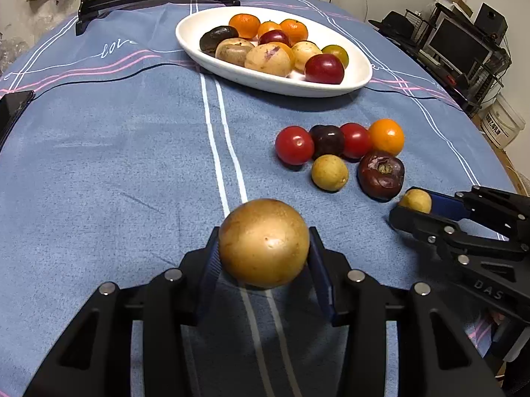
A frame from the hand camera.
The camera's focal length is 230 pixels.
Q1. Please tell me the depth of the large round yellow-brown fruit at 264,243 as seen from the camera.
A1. 9.5 centimeters, roughly.

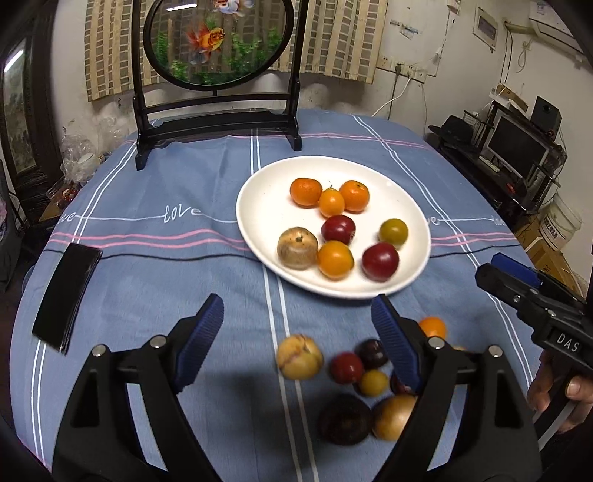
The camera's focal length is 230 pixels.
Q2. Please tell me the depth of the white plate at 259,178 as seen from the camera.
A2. 31.1 centimeters, roughly.

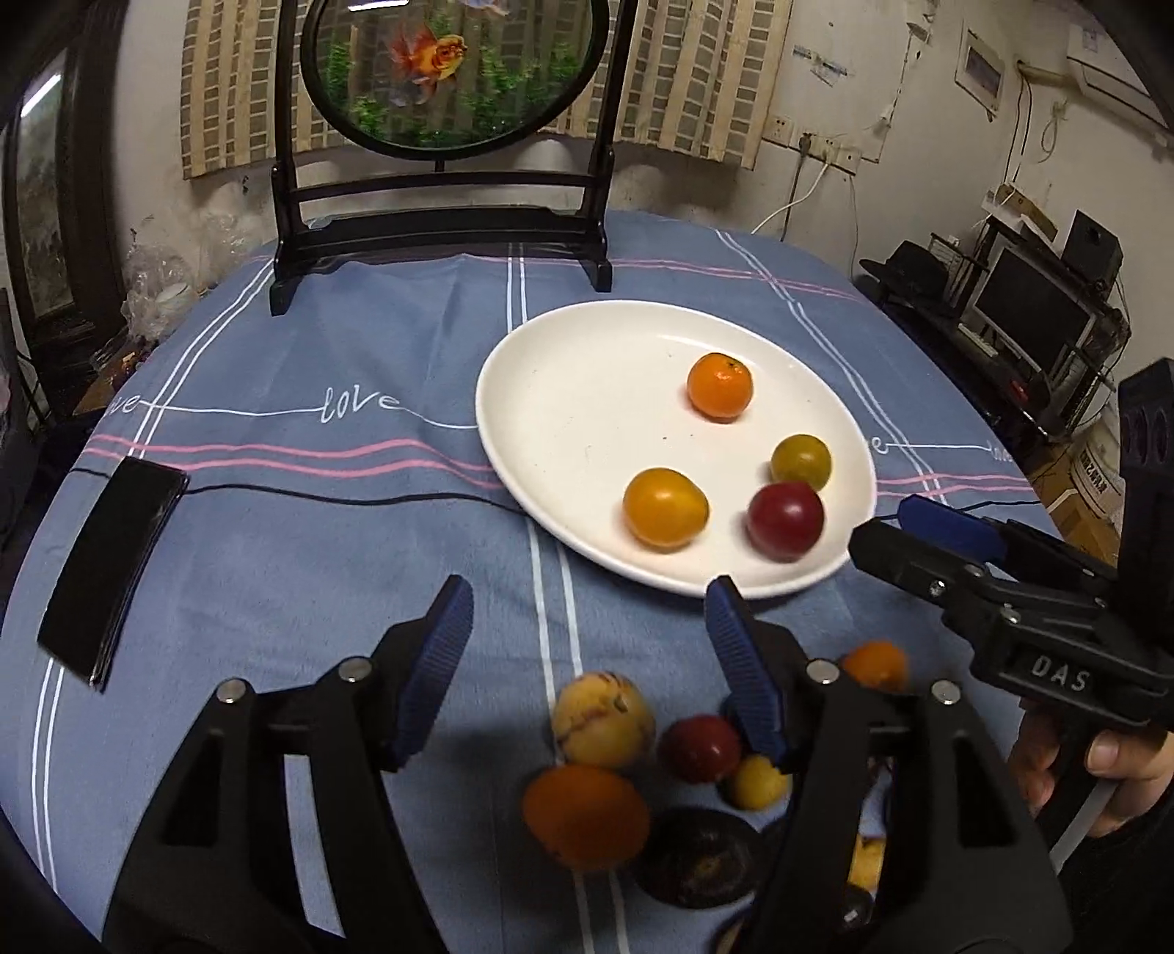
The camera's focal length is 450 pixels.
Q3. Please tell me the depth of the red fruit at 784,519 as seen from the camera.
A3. 20.2 centimeters, roughly.

